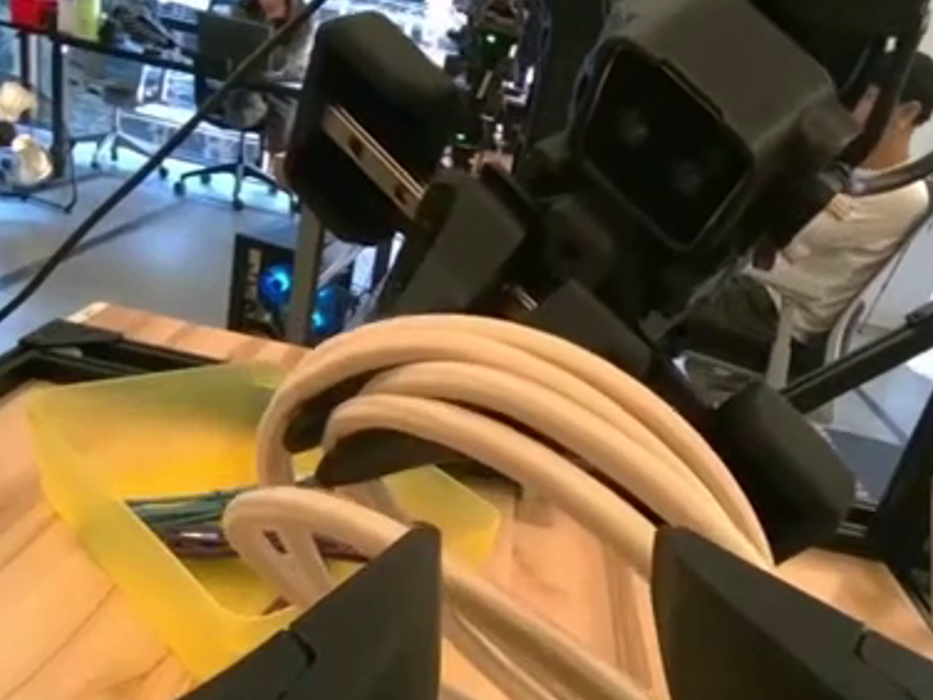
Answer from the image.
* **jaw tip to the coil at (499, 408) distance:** 5 cm.
